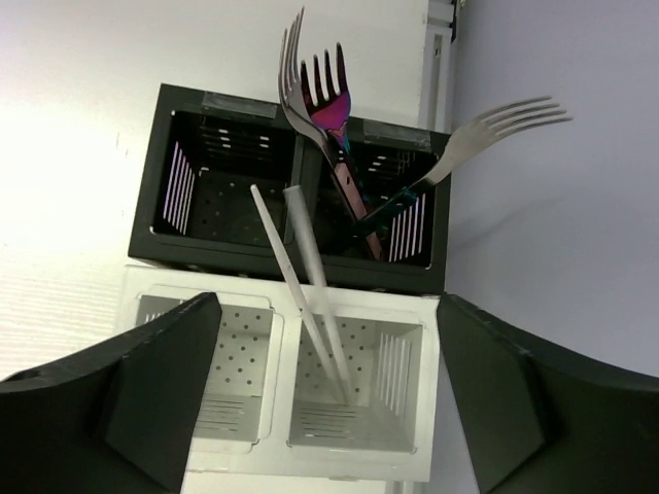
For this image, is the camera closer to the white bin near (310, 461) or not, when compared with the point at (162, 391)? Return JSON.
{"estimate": false}
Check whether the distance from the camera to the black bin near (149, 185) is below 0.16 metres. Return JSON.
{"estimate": false}
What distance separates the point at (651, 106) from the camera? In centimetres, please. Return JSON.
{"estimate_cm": 22.2}
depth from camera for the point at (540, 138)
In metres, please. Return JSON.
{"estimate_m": 0.312}
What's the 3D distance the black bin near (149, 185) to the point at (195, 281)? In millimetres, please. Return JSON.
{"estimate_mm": 61}
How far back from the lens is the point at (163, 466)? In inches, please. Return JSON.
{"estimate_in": 4.0}
